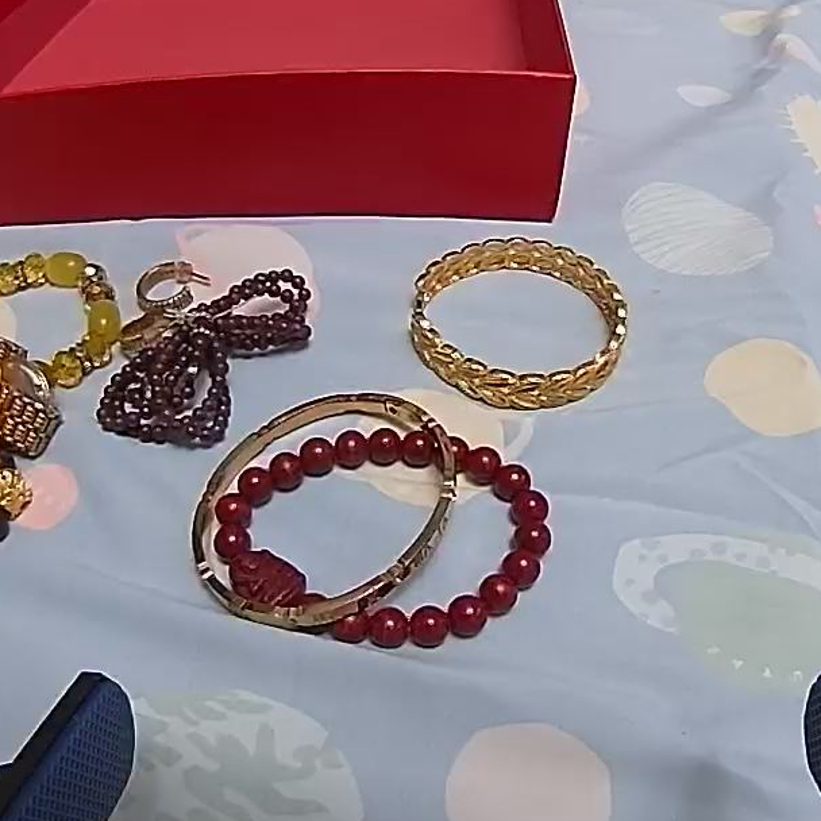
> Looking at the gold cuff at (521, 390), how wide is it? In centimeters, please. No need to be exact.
Looks like 6 centimeters.
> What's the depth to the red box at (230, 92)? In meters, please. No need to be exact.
Approximately 0.21 meters.
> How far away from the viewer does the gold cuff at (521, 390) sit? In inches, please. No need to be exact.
Roughly 8 inches from the viewpoint.
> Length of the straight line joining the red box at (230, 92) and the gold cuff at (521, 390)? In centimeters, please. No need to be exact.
Roughly 12 centimeters in a straight line.
